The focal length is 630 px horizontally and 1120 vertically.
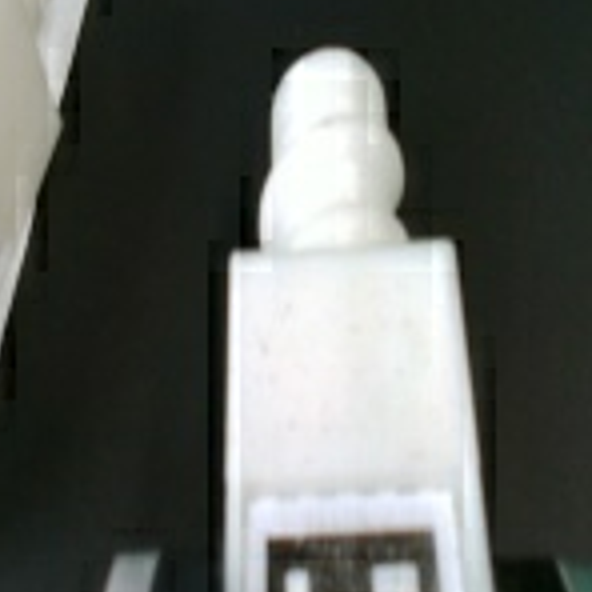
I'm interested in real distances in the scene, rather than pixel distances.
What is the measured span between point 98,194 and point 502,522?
83mm

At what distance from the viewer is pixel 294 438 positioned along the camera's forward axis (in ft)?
0.236

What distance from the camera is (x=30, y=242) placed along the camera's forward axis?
0.123m

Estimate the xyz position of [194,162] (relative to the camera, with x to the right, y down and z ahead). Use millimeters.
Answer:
(-21, -15, 128)

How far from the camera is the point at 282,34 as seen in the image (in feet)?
0.455

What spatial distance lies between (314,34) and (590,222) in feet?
0.201

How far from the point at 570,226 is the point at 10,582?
4.21 inches

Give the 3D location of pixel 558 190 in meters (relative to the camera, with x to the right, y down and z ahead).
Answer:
(0.053, -0.012, 0.126)

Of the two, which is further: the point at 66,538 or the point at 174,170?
the point at 174,170

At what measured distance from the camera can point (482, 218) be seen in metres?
0.124

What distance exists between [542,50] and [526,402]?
4.9cm

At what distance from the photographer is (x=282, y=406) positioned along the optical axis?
0.073 metres

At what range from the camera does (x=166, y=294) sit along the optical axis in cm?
11.9

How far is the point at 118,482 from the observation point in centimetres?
10.9

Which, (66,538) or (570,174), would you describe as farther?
(570,174)

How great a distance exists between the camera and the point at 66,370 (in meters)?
0.115

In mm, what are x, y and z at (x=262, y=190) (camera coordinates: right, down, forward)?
(-7, -12, 126)

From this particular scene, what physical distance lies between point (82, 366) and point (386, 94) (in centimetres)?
6.8

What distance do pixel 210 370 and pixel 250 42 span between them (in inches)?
1.80

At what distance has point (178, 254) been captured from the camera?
0.400ft
